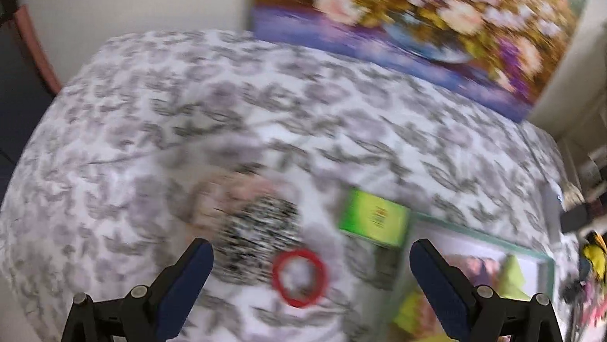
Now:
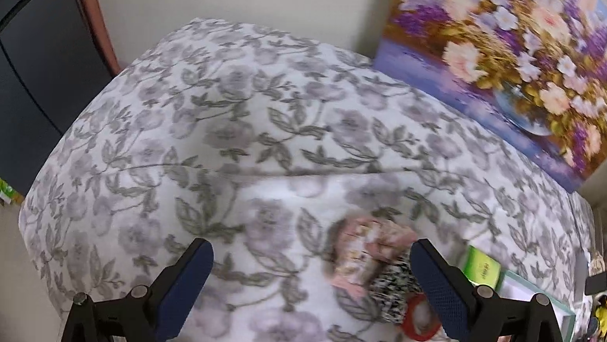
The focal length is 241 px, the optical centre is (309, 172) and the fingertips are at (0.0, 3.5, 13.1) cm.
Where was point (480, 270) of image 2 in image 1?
[371, 217]
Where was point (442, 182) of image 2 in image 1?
[316, 127]
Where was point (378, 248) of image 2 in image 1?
[230, 204]
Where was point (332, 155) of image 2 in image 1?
[198, 125]
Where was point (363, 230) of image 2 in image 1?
[213, 187]
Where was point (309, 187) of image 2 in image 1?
[173, 157]
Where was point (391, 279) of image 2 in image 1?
[232, 232]
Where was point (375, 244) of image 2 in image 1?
[227, 199]
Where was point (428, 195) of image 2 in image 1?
[299, 143]
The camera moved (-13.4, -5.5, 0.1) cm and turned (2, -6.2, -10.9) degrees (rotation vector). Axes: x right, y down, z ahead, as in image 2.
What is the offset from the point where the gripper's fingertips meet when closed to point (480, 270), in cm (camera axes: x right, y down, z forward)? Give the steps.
Match in image 1: (371, 217)
Lens distortion: too large to triangulate
Estimated depth: about 22.3 cm
Right of the camera: about 20.9 cm
Down from the camera: about 12.0 cm
From the fingertips = (right, down, depth) - fingertips = (20.9, 12.0, 22.3) - (0.0, 3.5, 13.1) = (20.9, 8.5, 9.2) cm
Between the fingers? no
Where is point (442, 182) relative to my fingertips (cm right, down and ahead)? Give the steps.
Match in image 1: (316, 127)
Lens distortion: too large to triangulate
Estimated depth: about 29.6 cm
Right of the camera: about 18.4 cm
Down from the camera: about 1.4 cm
From the fingertips = (right, down, depth) - fingertips = (18.4, 1.4, 29.6) - (0.0, 3.5, 13.1) = (18.4, -2.1, 16.5) cm
Between the fingers? no
